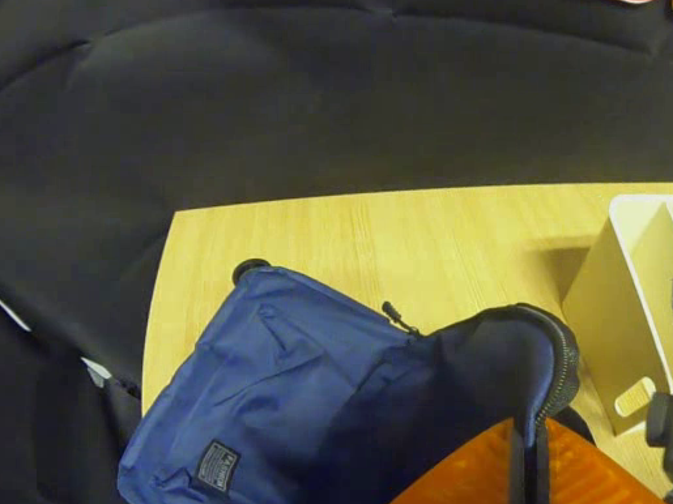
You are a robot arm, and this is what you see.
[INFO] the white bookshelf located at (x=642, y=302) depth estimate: 31.2 centimeters.
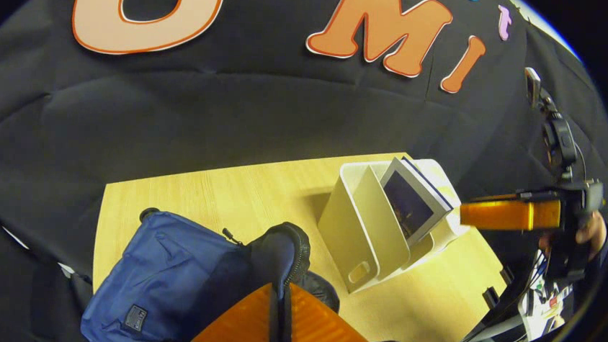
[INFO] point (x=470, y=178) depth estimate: 125.5 centimeters.
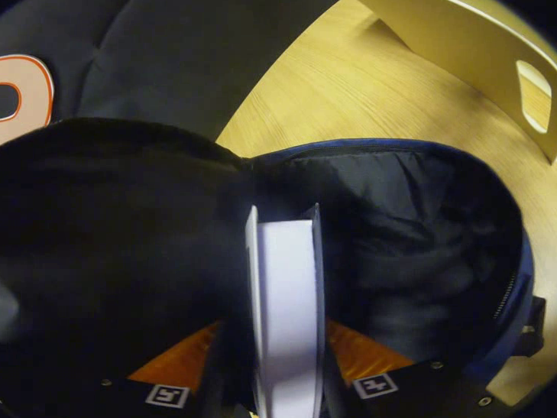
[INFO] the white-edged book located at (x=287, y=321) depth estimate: 9.9 centimeters.
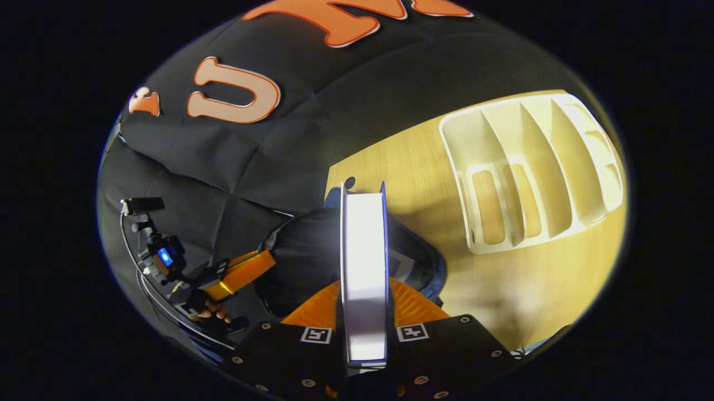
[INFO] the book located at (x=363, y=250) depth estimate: 11.9 centimeters.
